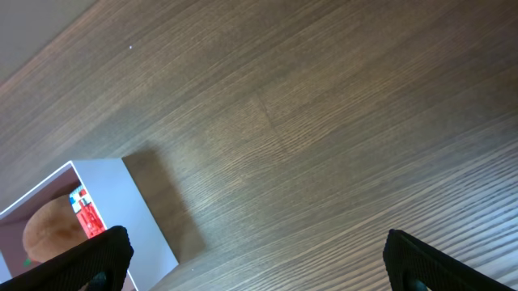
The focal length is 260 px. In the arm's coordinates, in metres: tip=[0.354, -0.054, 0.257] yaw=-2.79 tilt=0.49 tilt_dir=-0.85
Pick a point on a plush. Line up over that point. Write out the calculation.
Plush: at (54, 234)
Where the gripper would land: (294, 176)
Offset right in the picture ~ -0.309 m
Offset up in the picture ~ -0.078 m
Picture right, in the arm's axes = (cos(yaw), sin(yaw)) = (cos(-2.79), sin(-2.79)) = (-0.939, -0.344)
Picture up, in the arm's axes = (-sin(yaw), cos(yaw)) = (0.344, -0.939)
Move = offset right * picture right + offset up * picture up = -0.309 * (-0.939, -0.344) + (-0.078) * (0.344, -0.939) = (0.263, 0.180) m
New position = tip + move = (0.354, -0.054) + (0.263, 0.180) = (0.617, 0.126) m
Distance to move = sqrt(0.263**2 + 0.180**2) = 0.319 m
Lined up before moving (within 0.02 m)? 0.319 >= 0.02, so no
